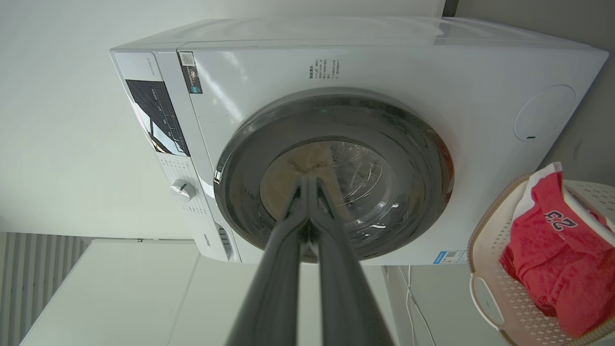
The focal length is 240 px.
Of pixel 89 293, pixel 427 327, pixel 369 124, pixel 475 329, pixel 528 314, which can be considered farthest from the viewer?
pixel 89 293

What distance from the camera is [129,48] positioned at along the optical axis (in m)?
0.369

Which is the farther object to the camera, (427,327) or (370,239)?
(427,327)

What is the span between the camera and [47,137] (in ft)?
3.563

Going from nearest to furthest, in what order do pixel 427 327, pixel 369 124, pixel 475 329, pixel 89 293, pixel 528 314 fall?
pixel 369 124
pixel 528 314
pixel 475 329
pixel 427 327
pixel 89 293

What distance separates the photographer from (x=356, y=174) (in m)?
0.535

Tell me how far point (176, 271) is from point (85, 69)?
1107 millimetres

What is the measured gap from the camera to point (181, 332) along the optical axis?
112.6 cm

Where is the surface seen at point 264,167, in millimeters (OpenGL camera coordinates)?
(-80, 6, -470)

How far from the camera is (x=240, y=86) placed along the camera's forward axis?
1.263 ft

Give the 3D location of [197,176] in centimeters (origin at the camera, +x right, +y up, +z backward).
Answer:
(-23.5, -1.1, -51.6)

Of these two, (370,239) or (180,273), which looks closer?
(370,239)

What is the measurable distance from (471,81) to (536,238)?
0.296m

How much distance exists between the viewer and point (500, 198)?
44.9cm

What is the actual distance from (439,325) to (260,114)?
1111mm

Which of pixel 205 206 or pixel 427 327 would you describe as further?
pixel 427 327

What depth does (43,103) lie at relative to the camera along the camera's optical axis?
3.221 feet

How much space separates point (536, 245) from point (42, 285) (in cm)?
238.3

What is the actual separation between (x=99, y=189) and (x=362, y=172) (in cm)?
147.7

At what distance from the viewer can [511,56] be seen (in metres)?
0.355

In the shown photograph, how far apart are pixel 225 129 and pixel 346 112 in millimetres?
222

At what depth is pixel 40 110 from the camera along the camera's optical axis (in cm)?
100.4

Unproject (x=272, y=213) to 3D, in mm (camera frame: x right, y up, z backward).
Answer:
(-79, -103, -573)
